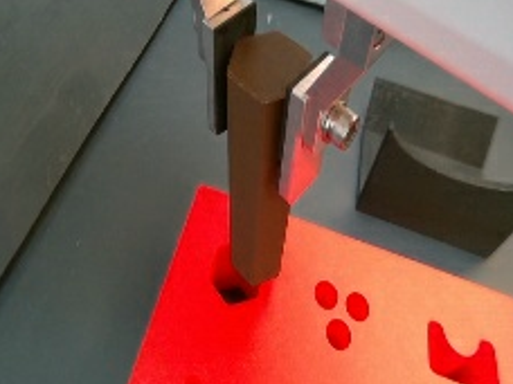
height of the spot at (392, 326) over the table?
50 millimetres
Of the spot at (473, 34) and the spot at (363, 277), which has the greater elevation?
the spot at (473, 34)
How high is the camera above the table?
247 millimetres
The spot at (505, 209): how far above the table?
47 millimetres
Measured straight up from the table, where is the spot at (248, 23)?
170 millimetres
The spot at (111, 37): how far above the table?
29 millimetres
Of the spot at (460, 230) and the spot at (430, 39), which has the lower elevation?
the spot at (460, 230)
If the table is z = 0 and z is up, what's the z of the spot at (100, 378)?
0 millimetres
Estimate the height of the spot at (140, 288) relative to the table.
0 millimetres
